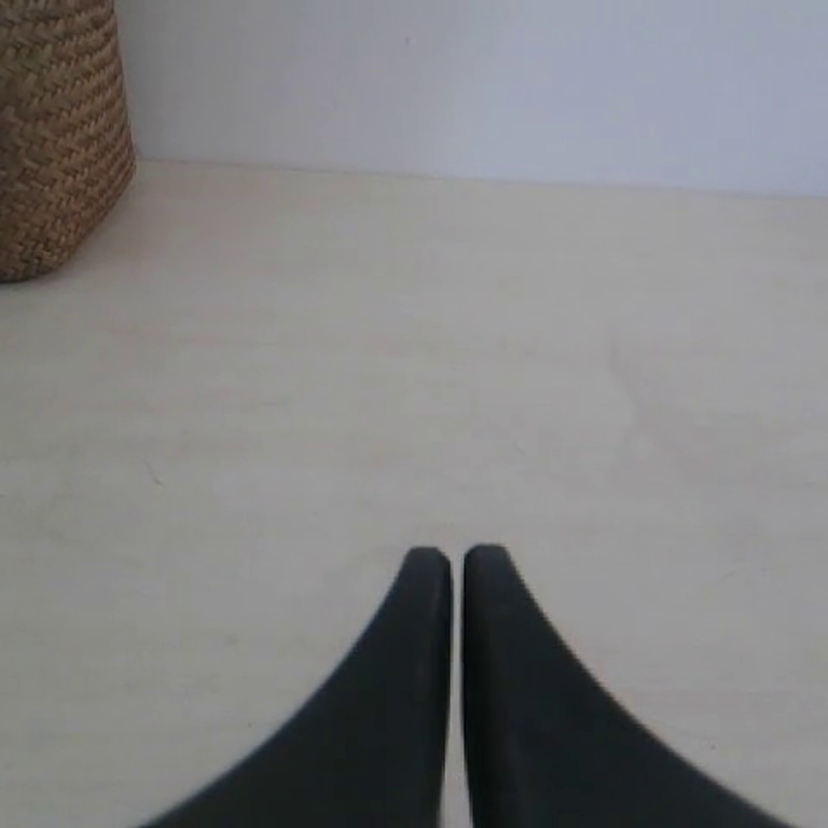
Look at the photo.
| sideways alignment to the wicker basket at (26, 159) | 23.0 cm left |
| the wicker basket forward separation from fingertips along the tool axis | 37.2 cm |
